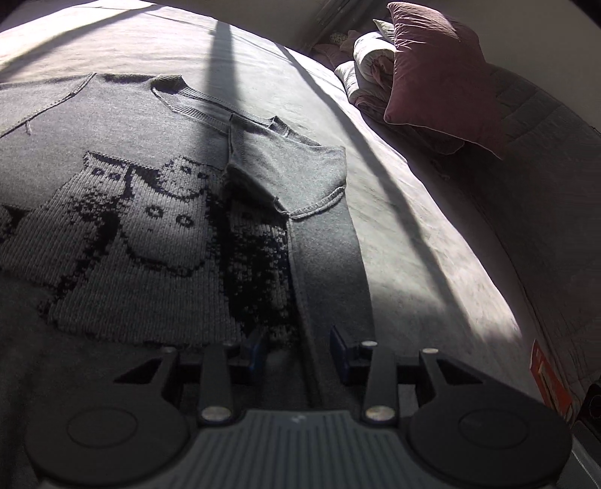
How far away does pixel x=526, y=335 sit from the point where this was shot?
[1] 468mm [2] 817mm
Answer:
1
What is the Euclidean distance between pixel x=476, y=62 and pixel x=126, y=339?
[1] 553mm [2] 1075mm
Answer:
2
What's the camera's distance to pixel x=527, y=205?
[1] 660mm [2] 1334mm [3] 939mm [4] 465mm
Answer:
1
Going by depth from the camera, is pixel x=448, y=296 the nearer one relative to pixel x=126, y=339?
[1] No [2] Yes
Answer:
1
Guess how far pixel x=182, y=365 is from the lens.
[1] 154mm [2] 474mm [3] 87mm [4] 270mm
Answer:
3
